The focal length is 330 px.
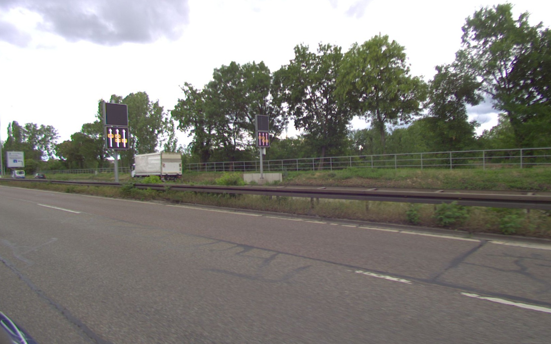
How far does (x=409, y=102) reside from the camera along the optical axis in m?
29.6

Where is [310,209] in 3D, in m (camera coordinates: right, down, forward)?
(1.16, 1.21, 11.07)

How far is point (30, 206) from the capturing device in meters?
17.9

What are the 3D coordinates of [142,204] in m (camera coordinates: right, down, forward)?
(-6.73, 1.60, 17.21)

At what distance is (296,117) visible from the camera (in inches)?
1546

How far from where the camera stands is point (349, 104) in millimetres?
32858

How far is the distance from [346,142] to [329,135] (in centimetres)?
222

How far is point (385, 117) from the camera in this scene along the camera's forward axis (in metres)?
33.7

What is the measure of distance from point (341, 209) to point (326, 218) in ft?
2.62

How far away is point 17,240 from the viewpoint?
8420 mm

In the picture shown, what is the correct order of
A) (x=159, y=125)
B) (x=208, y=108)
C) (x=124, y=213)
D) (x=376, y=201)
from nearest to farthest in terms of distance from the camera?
(x=376, y=201) < (x=124, y=213) < (x=208, y=108) < (x=159, y=125)

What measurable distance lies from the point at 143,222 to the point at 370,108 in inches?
993

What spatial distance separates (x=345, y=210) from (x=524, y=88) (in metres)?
21.8

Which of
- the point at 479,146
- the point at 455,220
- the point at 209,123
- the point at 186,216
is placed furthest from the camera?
the point at 209,123

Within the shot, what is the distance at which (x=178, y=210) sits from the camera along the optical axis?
13.9 m

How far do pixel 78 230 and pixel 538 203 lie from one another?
11.6 m

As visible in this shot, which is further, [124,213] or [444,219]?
[124,213]

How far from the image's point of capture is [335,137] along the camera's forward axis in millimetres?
36273

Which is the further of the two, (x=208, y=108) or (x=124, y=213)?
(x=208, y=108)

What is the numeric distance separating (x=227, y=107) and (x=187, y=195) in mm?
24138

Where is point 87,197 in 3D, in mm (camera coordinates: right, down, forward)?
(-12799, 1680, 23303)

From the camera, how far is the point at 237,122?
170 ft

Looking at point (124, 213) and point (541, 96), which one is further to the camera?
point (541, 96)
